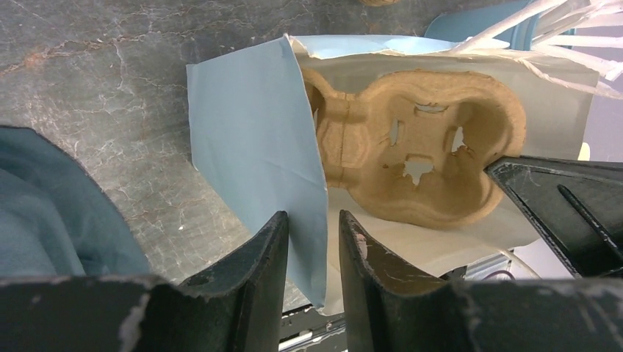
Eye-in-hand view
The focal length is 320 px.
Q: how far is the light-blue cup off the gripper centerline, left or right? Tell me briefly.
A: From here, 194 mm right.
Q: Left/right offset of the blue cloth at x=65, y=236 with respect to the end effector? Tell me briefly.
A: Looks like 190 mm left.
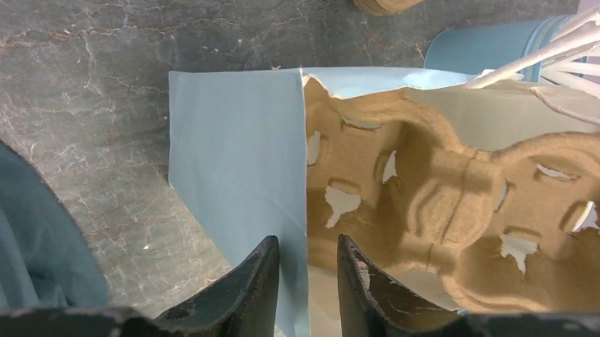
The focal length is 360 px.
Q: how far is the blue cloth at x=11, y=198 off the gripper centerline, left or right? Tell me briefly.
A: From here, 225 mm left.
Q: Left/right offset of the light-blue cup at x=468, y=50 with respect to the end effector? Tell me briefly.
A: Looks like 198 mm right.
